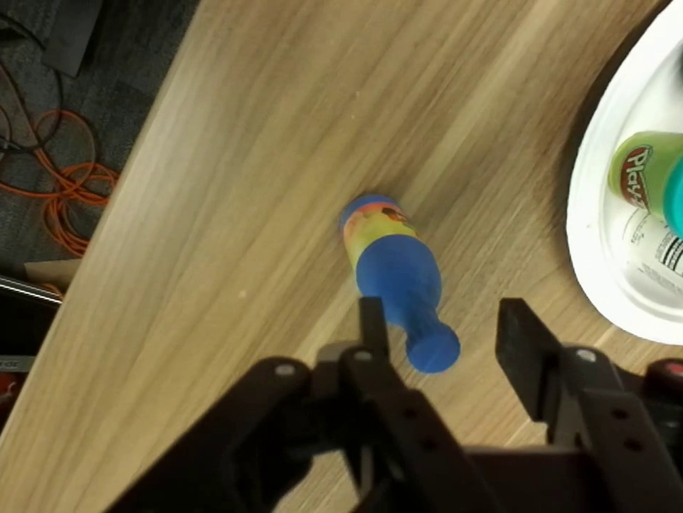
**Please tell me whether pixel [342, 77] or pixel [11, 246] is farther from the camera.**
pixel [11, 246]

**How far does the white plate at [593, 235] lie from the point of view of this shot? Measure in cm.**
26.1 centimetres

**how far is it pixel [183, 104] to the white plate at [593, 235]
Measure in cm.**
20.5 centimetres

